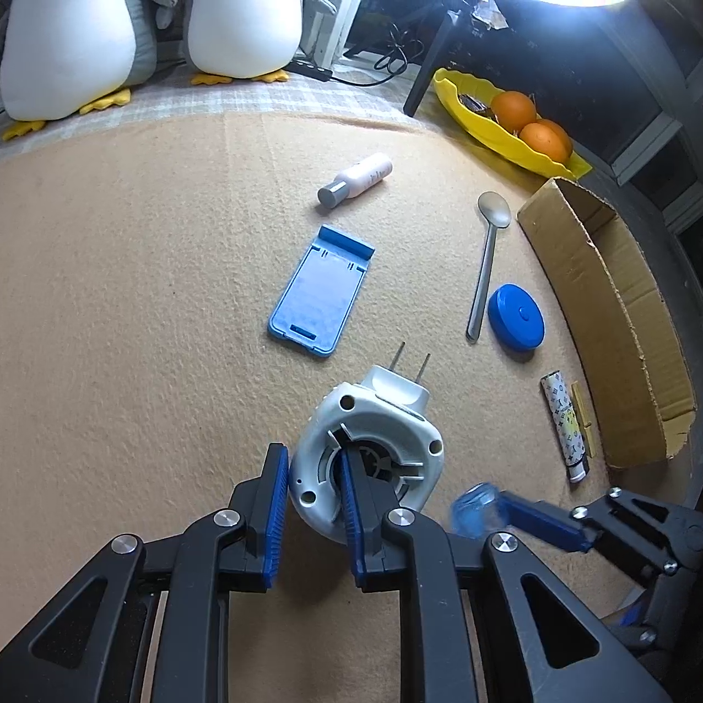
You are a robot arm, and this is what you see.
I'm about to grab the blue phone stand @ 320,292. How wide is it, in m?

It's about 0.037 metres across.

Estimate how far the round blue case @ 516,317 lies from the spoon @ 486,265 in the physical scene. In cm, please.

The distance is about 5.1 centimetres.

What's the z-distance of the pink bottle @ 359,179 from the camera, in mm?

It's 203 millimetres away.

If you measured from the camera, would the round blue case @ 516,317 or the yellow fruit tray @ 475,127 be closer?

Closer: the round blue case

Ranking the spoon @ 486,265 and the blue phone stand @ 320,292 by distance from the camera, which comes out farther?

The spoon sits farther back.

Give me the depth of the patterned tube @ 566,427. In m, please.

0.185 metres.

